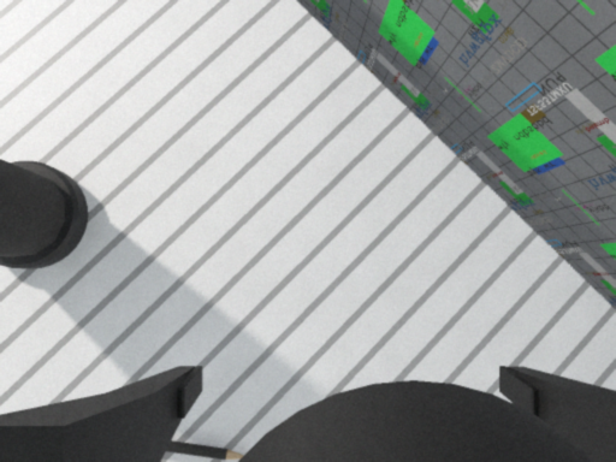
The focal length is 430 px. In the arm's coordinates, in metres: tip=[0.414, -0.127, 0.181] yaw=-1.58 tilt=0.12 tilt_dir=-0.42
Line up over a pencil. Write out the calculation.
Pencil: pixel (202, 450)
Where the gripper would land: (312, 315)
Offset right in the image ≈ -0.090 m
Offset up in the image ≈ -0.106 m
Image right, in the arm's axes = (cos(yaw), sin(yaw)) = (cos(-1.58), sin(-1.58)) = (-0.009, -1.000)
Image up, in the arm's axes = (-sin(yaw), cos(yaw)) = (1.000, -0.009)
Move = offset right × image right + offset up × image up = -0.090 × (-0.009, -1.000) + (-0.106) × (1.000, -0.009) = (-0.105, 0.091) m
New position = tip + move = (0.414, -0.127) + (-0.105, 0.091) = (0.309, -0.036) m
Length of the move = √((-0.105)² + 0.091²) = 0.139 m
Lined up before moving (within 0.02 m)? 0.139 ≥ 0.02, so no
